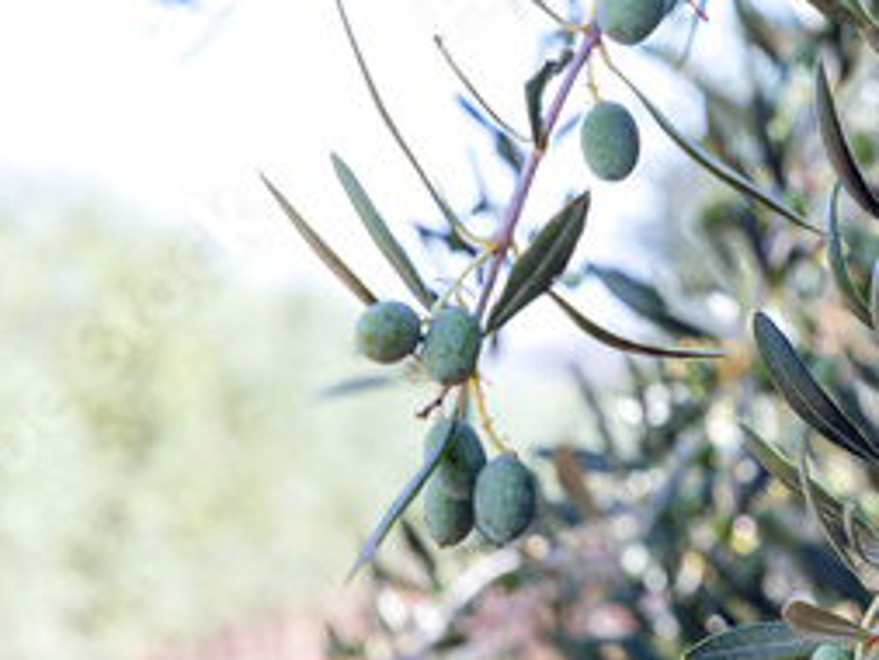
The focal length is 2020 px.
<question>What depth does the camera see the olive cluster at x=463, y=453 at, in millimetres? Number only.</question>
<answer>508</answer>
<question>Guess how far the olive tree branch at x=536, y=158 is from the lens. Use millimetres. Number only.</question>
<answer>487</answer>
<question>camera to the spot at x=418, y=342 distance pls
Use millimetres. Number only.</question>
<answer>500</answer>
<question>Can you estimate how far the olive cluster at x=463, y=453 is from the olive tree branch at x=536, y=158, in millimetres? Number only.</question>
<answer>75</answer>
